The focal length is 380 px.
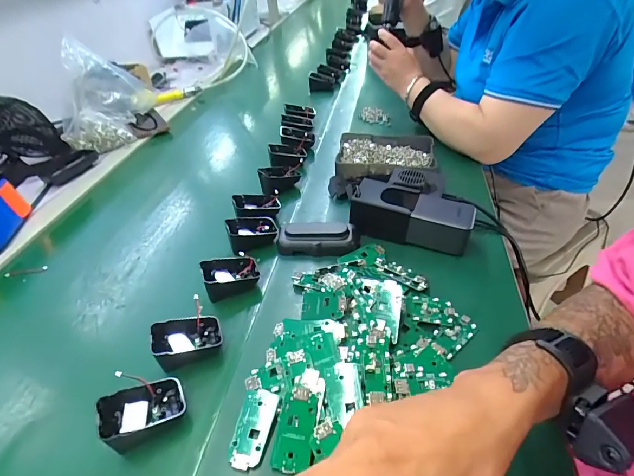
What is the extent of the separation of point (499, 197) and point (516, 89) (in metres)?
0.203

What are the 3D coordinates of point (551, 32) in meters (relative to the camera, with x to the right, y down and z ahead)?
(0.366, -0.320, 0.596)

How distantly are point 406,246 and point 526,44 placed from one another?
0.402m

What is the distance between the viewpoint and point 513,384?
9.47 inches

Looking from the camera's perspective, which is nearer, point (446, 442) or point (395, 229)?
point (446, 442)

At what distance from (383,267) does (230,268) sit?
7.51 inches

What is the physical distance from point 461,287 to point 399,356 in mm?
132

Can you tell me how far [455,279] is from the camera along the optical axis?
1.528ft

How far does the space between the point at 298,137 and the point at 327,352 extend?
1.644 ft

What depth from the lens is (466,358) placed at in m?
0.379

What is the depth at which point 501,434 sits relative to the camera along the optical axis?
214mm

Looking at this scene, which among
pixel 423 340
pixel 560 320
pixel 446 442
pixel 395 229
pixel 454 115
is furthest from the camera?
pixel 454 115

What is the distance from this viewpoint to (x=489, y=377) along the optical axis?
250mm

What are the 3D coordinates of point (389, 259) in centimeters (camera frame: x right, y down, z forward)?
(9.3, 2.7, 48.9)

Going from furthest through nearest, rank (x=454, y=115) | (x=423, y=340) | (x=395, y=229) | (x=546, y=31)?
(x=454, y=115)
(x=546, y=31)
(x=395, y=229)
(x=423, y=340)

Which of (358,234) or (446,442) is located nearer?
(446,442)

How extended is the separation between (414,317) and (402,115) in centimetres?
58.4

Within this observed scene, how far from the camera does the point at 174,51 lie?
1.419 metres

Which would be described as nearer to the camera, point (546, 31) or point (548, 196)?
point (546, 31)

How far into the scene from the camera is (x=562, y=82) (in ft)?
1.998

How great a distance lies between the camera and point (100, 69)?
0.770 metres

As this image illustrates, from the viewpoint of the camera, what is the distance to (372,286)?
417 millimetres

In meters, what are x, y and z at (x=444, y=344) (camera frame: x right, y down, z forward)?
(0.132, 0.110, 0.394)
